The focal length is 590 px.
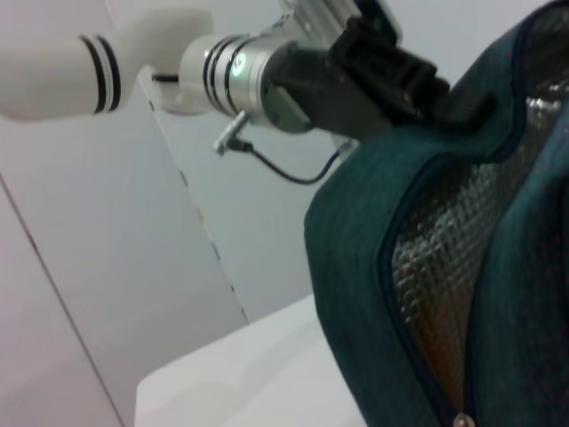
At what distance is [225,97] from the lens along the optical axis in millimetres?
406

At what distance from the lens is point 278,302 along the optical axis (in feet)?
3.897

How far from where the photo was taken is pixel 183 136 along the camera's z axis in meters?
1.146

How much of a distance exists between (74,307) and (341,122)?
957 millimetres

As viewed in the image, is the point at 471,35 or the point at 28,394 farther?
the point at 28,394

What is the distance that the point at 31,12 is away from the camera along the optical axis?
1147 millimetres

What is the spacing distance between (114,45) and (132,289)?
767 millimetres

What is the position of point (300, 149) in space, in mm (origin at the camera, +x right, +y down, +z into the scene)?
(32, -128, 1183)

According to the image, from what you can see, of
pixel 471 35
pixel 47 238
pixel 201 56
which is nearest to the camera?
pixel 201 56

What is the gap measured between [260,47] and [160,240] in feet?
2.708

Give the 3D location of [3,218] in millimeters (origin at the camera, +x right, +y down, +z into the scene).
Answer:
(-526, 10, 1129)

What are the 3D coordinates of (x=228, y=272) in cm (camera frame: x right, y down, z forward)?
(-11.1, 11.7, 117.3)

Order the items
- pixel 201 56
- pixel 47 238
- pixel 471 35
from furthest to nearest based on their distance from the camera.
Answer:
pixel 47 238
pixel 471 35
pixel 201 56

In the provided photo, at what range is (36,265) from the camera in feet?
3.734

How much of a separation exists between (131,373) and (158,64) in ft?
2.736

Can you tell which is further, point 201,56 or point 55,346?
point 55,346

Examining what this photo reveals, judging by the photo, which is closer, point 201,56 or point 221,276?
point 201,56

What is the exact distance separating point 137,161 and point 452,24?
0.647 meters

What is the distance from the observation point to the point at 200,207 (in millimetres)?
1160

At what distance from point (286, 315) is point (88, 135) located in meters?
0.693

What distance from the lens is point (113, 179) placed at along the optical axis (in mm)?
1142

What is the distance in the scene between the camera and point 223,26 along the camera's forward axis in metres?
1.169

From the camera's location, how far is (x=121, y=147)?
1.137 meters
